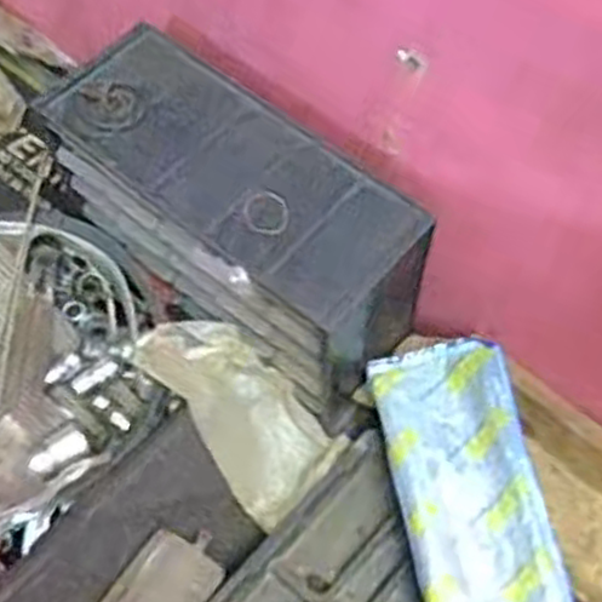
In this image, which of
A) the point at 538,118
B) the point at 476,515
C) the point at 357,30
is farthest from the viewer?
the point at 476,515

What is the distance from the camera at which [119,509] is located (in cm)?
62.6

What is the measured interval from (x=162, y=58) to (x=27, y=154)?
285 mm

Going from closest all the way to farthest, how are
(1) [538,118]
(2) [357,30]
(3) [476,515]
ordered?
(1) [538,118] < (2) [357,30] < (3) [476,515]

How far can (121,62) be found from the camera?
25.77 inches

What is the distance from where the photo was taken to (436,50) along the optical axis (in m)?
0.529

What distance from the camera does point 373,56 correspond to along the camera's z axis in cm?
57.6

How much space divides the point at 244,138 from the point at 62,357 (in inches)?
9.19

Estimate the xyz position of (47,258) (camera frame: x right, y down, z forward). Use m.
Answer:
(-0.214, -0.036, 0.725)

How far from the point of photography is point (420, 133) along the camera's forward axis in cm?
59.5

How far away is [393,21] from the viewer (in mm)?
537

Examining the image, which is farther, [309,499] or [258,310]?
[309,499]

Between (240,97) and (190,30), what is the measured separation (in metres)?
0.128

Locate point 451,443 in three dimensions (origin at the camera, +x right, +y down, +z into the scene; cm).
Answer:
(11.8, 11.2, 65.6)

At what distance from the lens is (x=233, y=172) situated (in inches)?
24.21

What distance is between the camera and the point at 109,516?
0.622 metres

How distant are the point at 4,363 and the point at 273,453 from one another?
22.9 cm

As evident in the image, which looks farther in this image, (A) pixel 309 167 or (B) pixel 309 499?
(B) pixel 309 499

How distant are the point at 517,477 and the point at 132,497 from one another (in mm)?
289

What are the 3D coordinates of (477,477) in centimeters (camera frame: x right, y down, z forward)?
(13.7, 13.7, 64.4)

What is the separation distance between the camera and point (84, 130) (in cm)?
63.9

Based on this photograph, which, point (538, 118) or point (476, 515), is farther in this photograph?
point (476, 515)

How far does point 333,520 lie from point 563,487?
0.197 m
